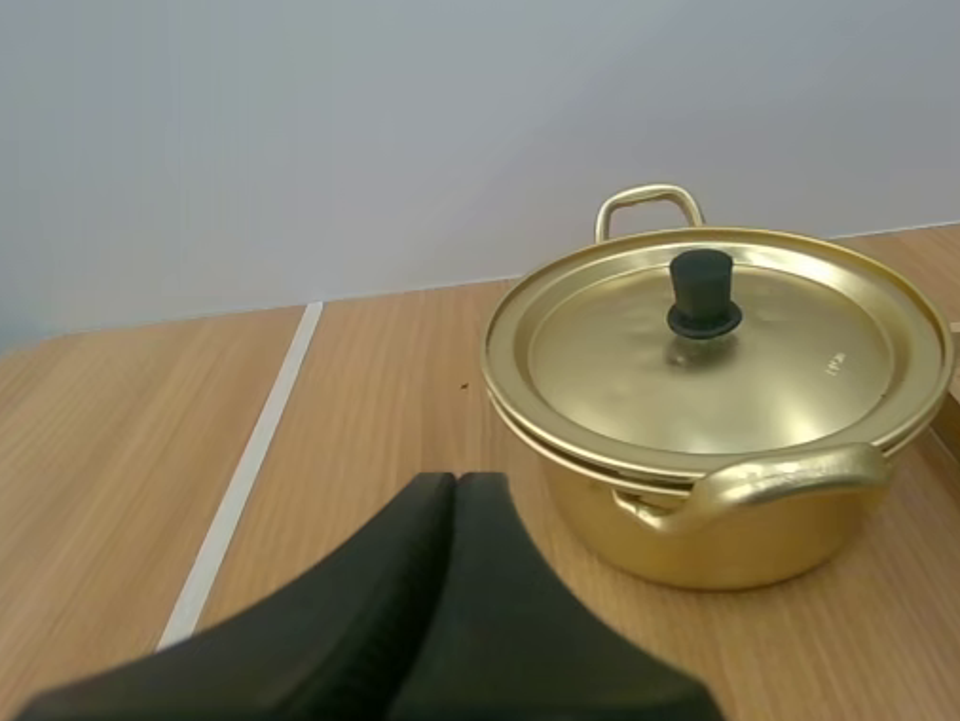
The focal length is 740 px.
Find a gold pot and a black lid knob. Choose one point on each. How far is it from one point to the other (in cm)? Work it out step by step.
Gold pot: pixel (721, 388), depth ≈ 25.0 cm
Black lid knob: pixel (704, 312), depth ≈ 26.9 cm
Gap in the image plane ≈ 2.6 cm
Depth gap = 26.9 − 25.0 = 1.9 cm
Distance = √(gap in the image plane² + depth gap²) = √(2.6² + 1.9²) = 3.2 cm
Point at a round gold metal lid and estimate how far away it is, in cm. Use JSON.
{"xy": [835, 357], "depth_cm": 25.7}
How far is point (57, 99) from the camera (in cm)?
42.1
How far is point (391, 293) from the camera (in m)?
0.50
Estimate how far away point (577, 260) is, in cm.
34.3
